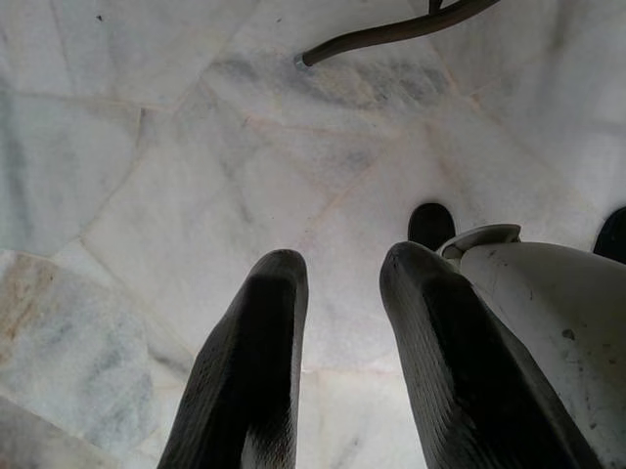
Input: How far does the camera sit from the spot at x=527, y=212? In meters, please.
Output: About 0.609m
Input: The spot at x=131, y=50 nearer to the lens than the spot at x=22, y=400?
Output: Yes
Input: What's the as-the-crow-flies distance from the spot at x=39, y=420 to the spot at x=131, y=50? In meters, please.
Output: About 0.761m
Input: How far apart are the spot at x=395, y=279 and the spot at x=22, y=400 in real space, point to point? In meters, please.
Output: About 1.019m
